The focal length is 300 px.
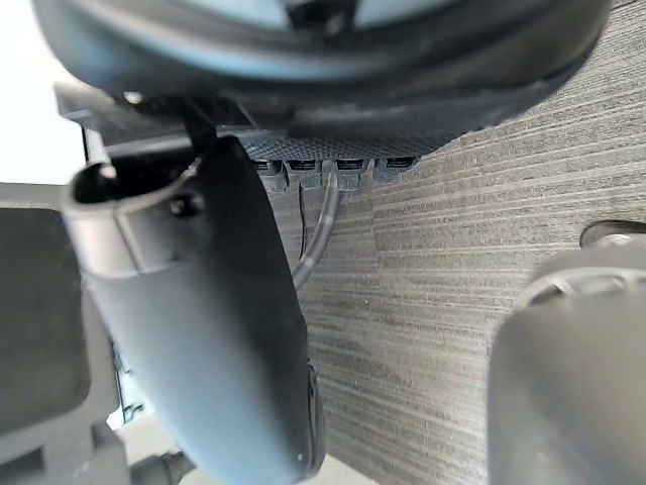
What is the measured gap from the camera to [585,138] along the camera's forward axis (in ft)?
1.53

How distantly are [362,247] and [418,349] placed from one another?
0.909 feet

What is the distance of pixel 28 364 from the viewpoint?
0.30m

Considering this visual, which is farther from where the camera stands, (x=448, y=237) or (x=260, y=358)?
(x=448, y=237)

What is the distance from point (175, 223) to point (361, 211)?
0.74 meters

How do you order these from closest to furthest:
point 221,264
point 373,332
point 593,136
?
point 221,264 → point 593,136 → point 373,332

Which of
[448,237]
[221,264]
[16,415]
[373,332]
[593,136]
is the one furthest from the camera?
[373,332]

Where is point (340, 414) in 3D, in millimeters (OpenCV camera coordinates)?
(41, 500, 915)

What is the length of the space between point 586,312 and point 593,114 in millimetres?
558

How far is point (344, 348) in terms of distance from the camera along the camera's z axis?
2.870ft

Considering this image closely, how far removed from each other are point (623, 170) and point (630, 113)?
0.08 m

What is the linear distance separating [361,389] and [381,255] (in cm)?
38.6

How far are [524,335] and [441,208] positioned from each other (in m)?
0.61

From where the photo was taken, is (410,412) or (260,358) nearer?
(260,358)

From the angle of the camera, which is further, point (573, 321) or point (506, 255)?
point (506, 255)

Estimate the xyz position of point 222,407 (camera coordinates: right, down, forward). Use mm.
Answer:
(-21, 32, 61)

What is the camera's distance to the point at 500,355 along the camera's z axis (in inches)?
2.68

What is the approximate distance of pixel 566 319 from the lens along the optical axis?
0.07 m

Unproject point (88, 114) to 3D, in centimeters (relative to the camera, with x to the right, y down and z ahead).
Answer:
(-3.8, -2.1, 4.9)

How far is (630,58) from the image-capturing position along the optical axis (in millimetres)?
421

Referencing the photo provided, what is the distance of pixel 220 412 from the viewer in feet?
0.20

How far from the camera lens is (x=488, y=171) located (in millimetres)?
567

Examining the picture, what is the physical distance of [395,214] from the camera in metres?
0.71
